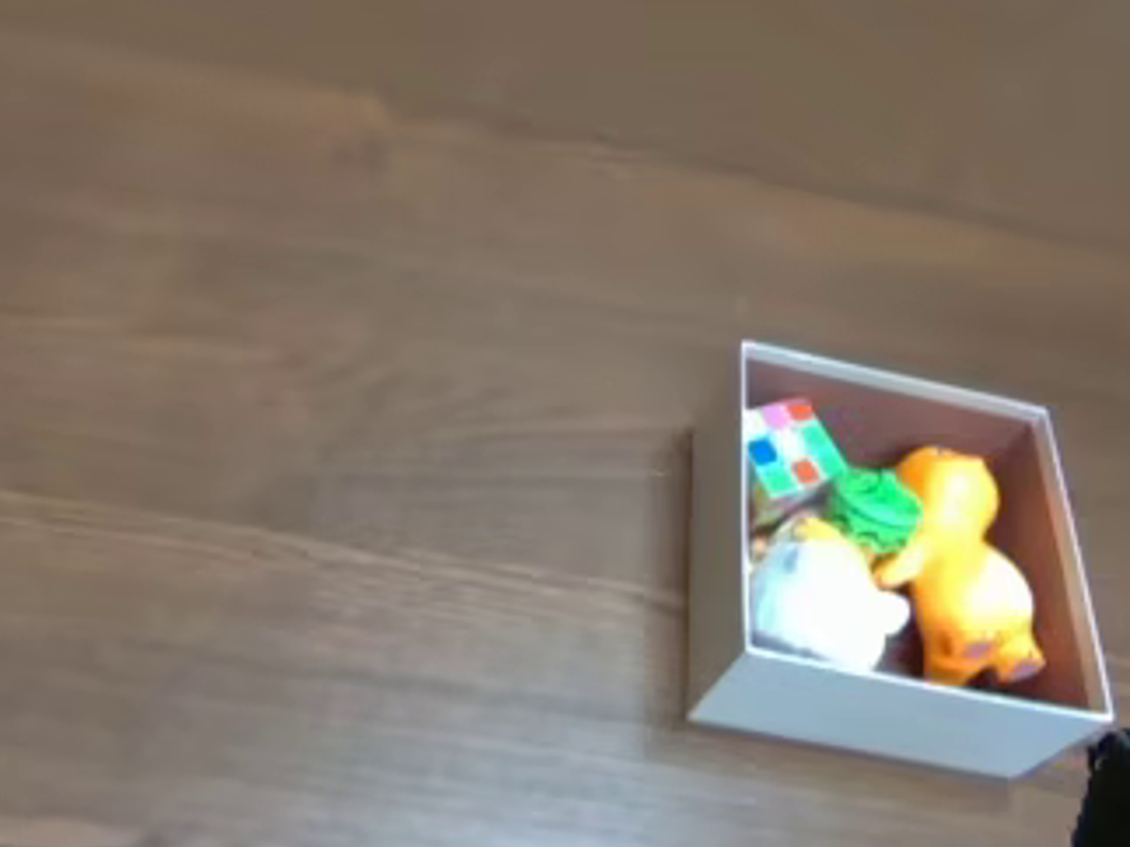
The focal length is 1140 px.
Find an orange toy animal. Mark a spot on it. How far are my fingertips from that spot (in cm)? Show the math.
Where the fingertips would meet: at (525, 771), depth ≈ 9.5 cm
Orange toy animal: at (970, 589), depth ≈ 60.6 cm
Forward = object depth - fingertip depth = 60.6 - 9.5 = 51.1 cm
Right of the fingertips ≈ 23.3 cm
Down from the fingertips ≈ 8.4 cm
Total distance = √(forward² + right² + down²) = √(51.1² + 23.3² + 8.4²) = 56.8 cm
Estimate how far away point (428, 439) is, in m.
0.673
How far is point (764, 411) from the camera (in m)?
0.662
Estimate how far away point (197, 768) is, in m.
0.536
